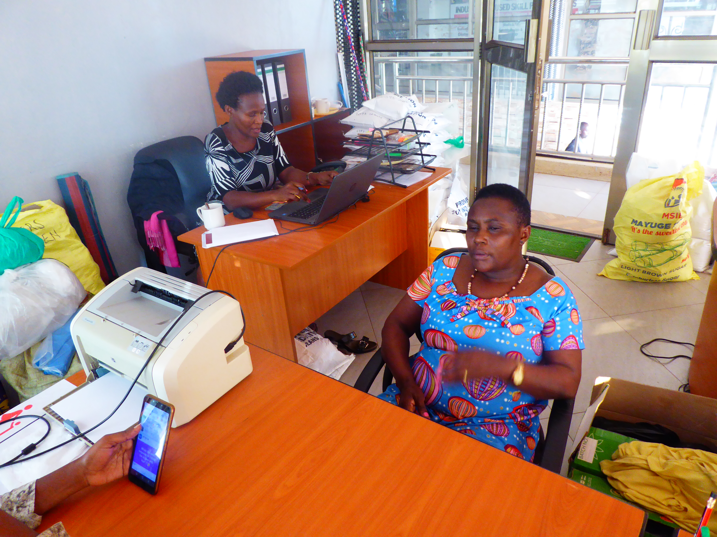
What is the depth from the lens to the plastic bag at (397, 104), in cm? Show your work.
Edges: (362, 103), (424, 108)
Real size across the view ≈ 37.6 cm
Apparent size = √((424 − 362)² + (108 − 103)²) = 62 px
Focal length ≈ 500 px
Distance = focal length × real size / apparent size = 500 × 37.6 / 62 = 303.2 cm
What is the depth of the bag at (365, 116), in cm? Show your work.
Edges: (344, 118), (389, 122)
Real size across the view ≈ 28.4 cm
Apparent size = √((389 − 344)² + (122 − 118)²) = 45 px
Distance = focal length × real size / apparent size = 500 × 28.4 / 45 = 315.6 cm
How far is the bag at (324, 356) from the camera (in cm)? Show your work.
Edges: (294, 337), (346, 369)
Real size across the view ≈ 28.5 cm
Apparent size = √((346 − 294)² + (369 − 337)²) = 61 px
Distance = focal length × real size / apparent size = 500 × 28.5 / 61 = 233.6 cm
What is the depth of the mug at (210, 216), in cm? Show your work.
Edges: (197, 214), (224, 214)
Real size across the view ≈ 11.6 cm
Apparent size = 224 − 197 = 27 px
Distance = focal length × real size / apparent size = 500 × 11.6 / 27 = 214.8 cm
